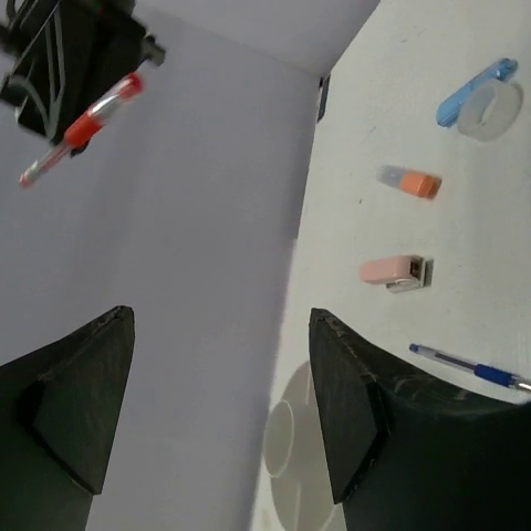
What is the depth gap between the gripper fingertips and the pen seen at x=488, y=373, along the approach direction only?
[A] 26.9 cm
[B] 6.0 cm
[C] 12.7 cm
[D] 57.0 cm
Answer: [B]
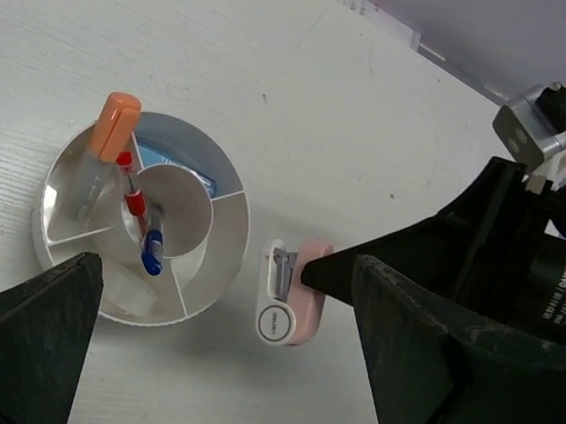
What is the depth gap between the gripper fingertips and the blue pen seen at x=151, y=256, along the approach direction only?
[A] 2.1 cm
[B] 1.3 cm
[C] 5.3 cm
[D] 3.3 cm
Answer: [C]
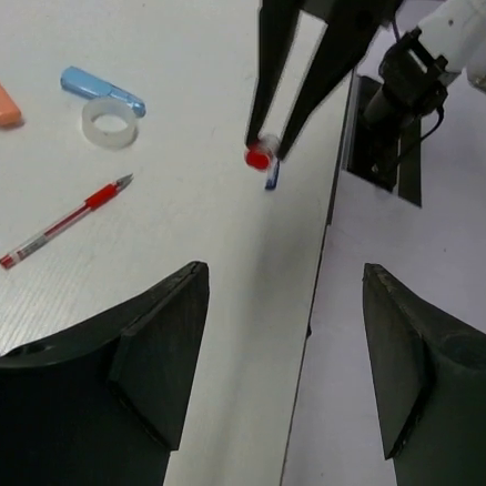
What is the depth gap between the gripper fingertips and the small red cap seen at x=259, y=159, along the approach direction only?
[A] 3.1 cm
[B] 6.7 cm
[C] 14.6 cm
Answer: [B]
